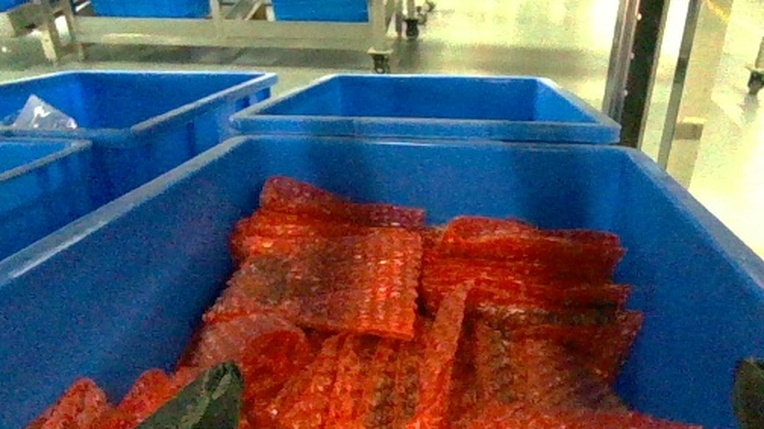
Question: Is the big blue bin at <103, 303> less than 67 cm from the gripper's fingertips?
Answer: yes

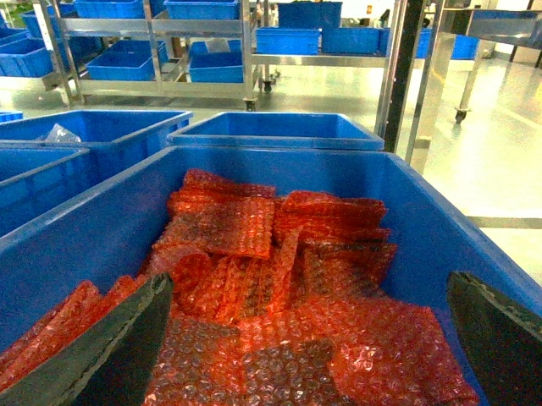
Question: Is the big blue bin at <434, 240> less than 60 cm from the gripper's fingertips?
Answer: yes

